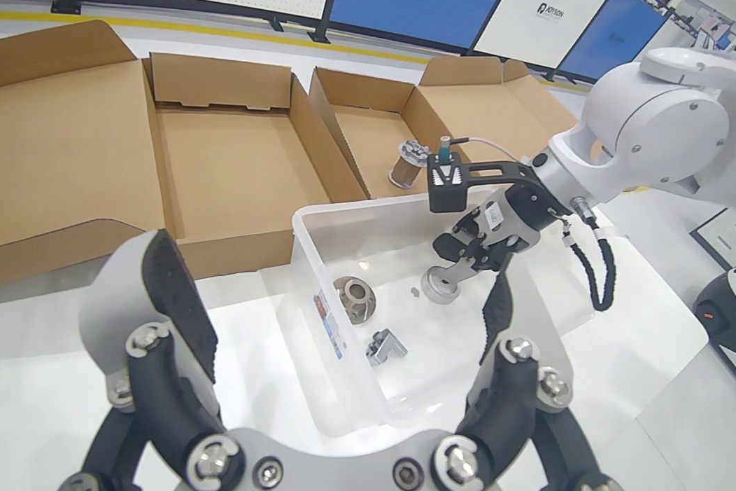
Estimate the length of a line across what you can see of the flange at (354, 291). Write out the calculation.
Physical size: about 5.3 cm
Edge pixels: (347, 276), (367, 319)
Apparent size = sqrt((367 - 347)^2 + (319 - 276)^2) = 47 px
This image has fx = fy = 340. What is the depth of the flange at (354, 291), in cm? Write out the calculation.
Distance = focal length * physical size / apparent size = 340 * 5.3 / 47 = 38.3 cm
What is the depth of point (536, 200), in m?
0.313
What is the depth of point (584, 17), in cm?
247.8
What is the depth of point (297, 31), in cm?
188.3
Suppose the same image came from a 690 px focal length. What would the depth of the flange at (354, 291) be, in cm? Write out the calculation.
Distance = focal length * physical size / apparent size = 690 * 5.3 / 47 = 77.8 cm
